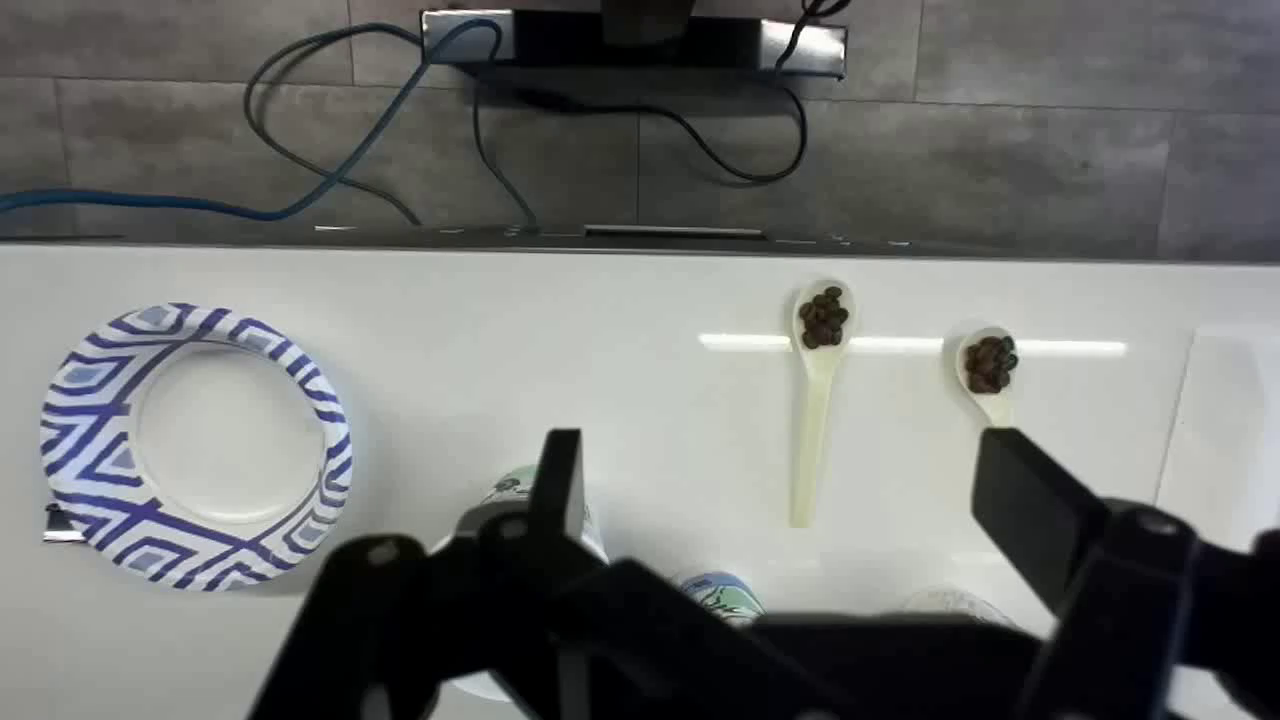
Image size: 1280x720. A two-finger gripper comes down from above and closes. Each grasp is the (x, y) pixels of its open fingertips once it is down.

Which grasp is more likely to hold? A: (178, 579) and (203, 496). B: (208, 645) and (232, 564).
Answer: A

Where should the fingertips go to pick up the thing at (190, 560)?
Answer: [[279, 486], [368, 521]]

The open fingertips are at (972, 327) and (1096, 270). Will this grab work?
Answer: No

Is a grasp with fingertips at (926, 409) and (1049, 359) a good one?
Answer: Yes

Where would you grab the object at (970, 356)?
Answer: [[944, 393], [1025, 346]]

